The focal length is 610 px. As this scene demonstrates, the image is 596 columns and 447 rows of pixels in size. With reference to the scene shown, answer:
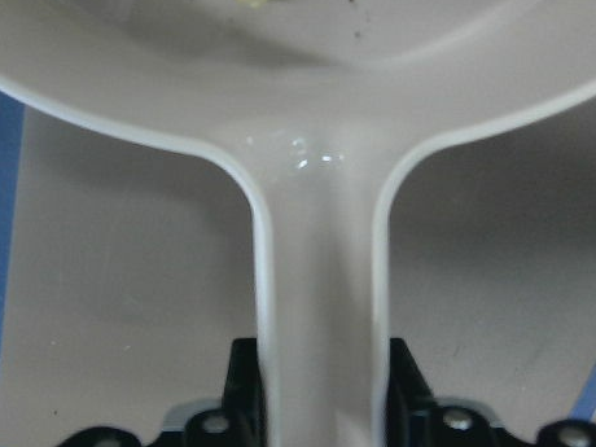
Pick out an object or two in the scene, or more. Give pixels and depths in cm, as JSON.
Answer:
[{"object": "dustpan handle", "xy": [321, 337], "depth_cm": 15.1}]

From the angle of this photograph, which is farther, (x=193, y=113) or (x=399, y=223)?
(x=399, y=223)

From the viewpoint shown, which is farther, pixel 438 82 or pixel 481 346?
pixel 481 346

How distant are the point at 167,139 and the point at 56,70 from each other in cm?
3.8

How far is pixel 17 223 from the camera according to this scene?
0.21m

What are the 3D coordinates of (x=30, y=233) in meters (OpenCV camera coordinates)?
(-0.094, 0.004, 0.210)

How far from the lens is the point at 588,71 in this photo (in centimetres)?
14.3

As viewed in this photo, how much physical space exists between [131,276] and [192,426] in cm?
12.0

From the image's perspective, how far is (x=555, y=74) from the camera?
15.3cm

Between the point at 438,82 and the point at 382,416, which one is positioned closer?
the point at 382,416

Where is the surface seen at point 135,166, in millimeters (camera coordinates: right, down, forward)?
(-55, -19, 204)

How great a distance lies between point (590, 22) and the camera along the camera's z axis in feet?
0.54

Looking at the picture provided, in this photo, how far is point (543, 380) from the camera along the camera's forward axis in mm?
245

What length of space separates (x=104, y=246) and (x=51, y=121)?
0.154 feet

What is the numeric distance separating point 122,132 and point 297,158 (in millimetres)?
43

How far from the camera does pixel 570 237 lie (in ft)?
0.73

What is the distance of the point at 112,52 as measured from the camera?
180mm

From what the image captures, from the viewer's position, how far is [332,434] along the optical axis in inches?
5.91
